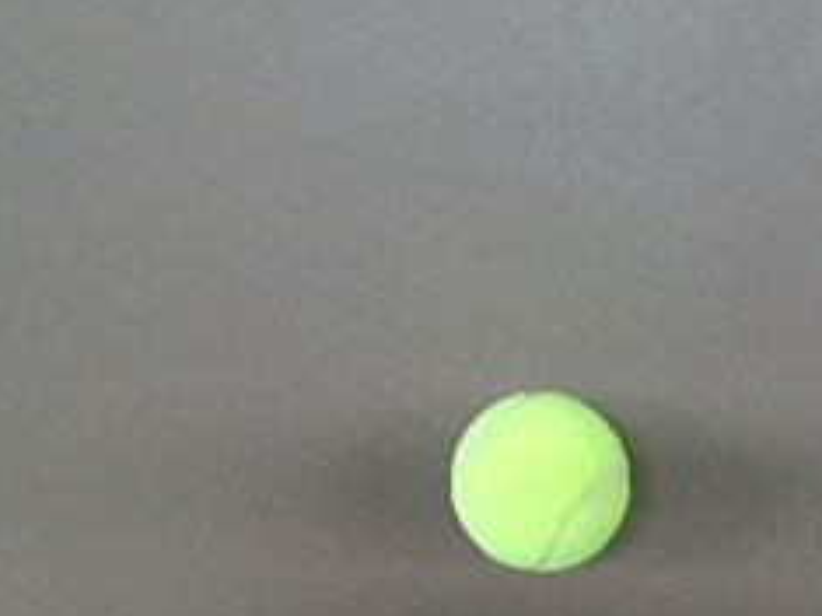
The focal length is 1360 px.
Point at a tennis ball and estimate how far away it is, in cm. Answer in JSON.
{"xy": [543, 491], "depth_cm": 48.2}
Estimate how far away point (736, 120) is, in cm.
50.3
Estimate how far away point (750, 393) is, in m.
0.520
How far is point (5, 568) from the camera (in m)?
0.556
